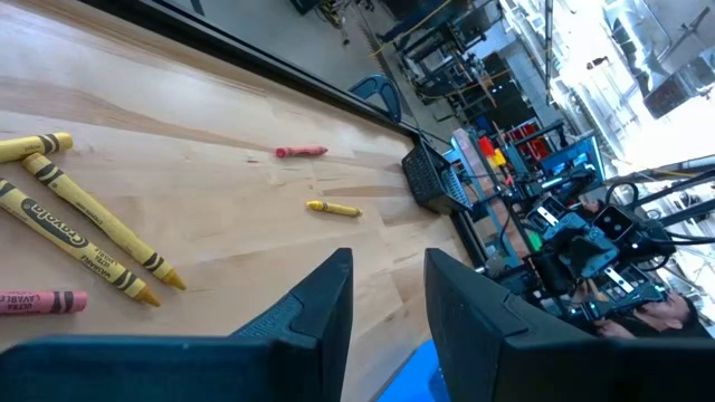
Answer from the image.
Q: Camera stays still; the yellow crayon @ [38, 165] moves. Right or left to be horizontally centred?
A) right
B) left
A: A
Q: Which way in the image, up or down, should the robot move the pink crayon @ [18, 302] to put it at the yellow crayon @ [38, 165]?
A) down
B) up
A: B
Q: hand right of the pink crayon @ [18, 302]?
A) Yes
B) No
A: A
